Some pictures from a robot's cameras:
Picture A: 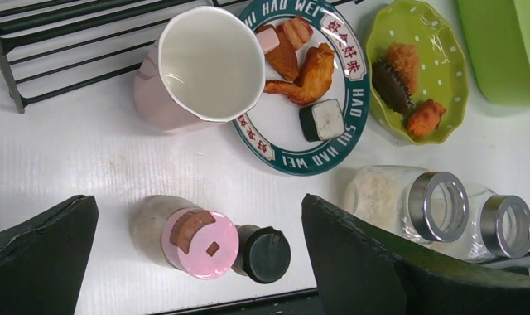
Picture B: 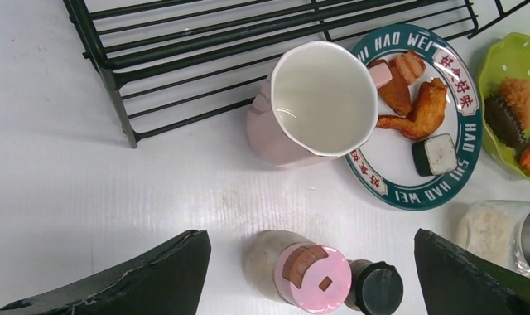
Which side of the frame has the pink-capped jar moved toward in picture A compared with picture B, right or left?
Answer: Left.
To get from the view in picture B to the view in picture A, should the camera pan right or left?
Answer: Right.
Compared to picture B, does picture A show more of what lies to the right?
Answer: Yes.
